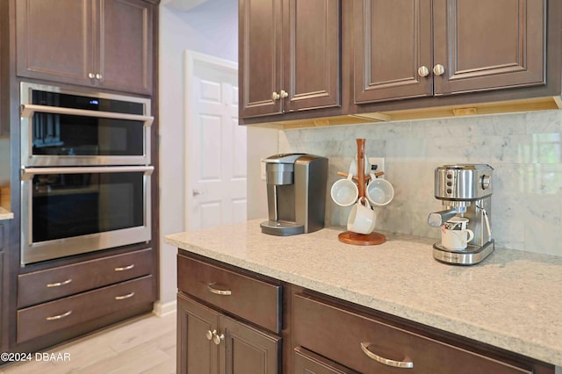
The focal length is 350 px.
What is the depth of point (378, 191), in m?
1.439
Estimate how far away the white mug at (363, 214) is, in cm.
136.5
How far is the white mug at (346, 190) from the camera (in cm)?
147.9
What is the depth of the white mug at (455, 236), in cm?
108.9
